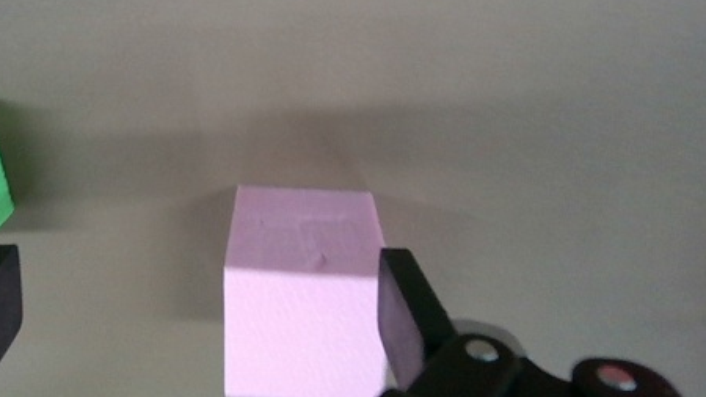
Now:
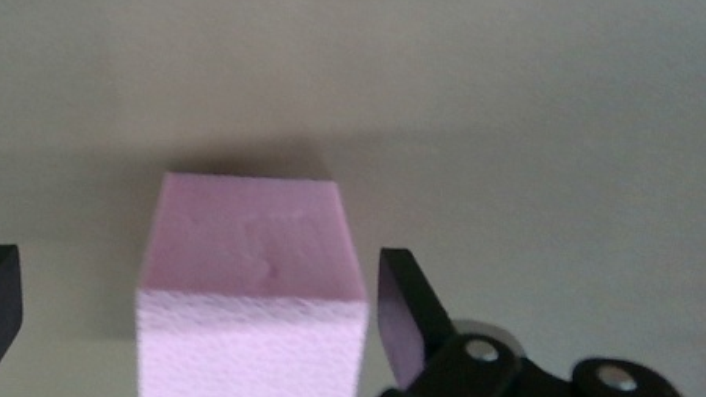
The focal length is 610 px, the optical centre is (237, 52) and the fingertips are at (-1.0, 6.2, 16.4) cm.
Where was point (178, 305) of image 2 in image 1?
[253, 281]
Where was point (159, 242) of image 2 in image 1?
[236, 234]
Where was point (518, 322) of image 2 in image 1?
[527, 313]
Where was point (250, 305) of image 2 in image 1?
[308, 282]
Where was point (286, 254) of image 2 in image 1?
[333, 247]
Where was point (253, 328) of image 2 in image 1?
[310, 299]
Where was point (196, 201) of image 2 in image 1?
[263, 205]
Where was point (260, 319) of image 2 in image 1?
[315, 293]
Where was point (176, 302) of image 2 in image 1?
[252, 279]
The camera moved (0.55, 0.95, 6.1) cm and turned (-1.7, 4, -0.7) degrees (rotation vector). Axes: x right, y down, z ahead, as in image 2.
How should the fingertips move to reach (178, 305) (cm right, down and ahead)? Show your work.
In image 1: (253, 281)
Lens distortion: small
Without the rotation = (253, 281) rotated by (1.7, -4, 0.7) degrees = (208, 261)
Disparity in y = 261 − 305 = -44 px
Pixels from centre = 261 − 52 = 209 px
Depth = (focal length × move down − pixels from centre × move ahead) / disparity = (610 × 0.95 − 209 × 6.1) / (-44) = (579.5 − 1274.9) / (-44) = -695.4 / (-44) = 15.8 cm
Right of the camera = (x − centre x) × depth / focal length = (178 − 237) × 15.8 / 610 = -1.5 cm
Down from the camera = (y − centre y) × depth / focal length = (305 − 52) × 15.8 / 610 = 6.6 cm
Offset = (right, down, depth) − fingertips = (-1.5, 6.6, 15.8) − (-1.0, 6.2, 16.4) = (-0.5, 0.4, -0.6) cm
Between the fingers? yes
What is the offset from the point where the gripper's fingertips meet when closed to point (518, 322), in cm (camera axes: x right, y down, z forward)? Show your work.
In image 1: (527, 313)
Lens distortion: small
Without the rotation = (527, 313) rotated by (1.7, -4, 0.7) degrees = (470, 288)
Disparity in x = 470 − 518 = -48 px
Pixels from centre = 470 − 237 = 233 px
Depth = (focal length × move right − pixels from centre × move ahead) / disparity = (610 × 0.55 − 233 × 6.1) / (-48) = (335.5 − 1421.3) / (-48) = -1085.8 / (-48) = 22.6 cm
Right of the camera ≈ 10.5 cm
Down from the camera ≈ 10.1 cm
Offset = (right, down, depth) − fingertips = (10.5, 10.1, 22.6) − (-1.0, 6.2, 16.4) = (11.5, 3.9, 6.2) cm
Between the fingers? no
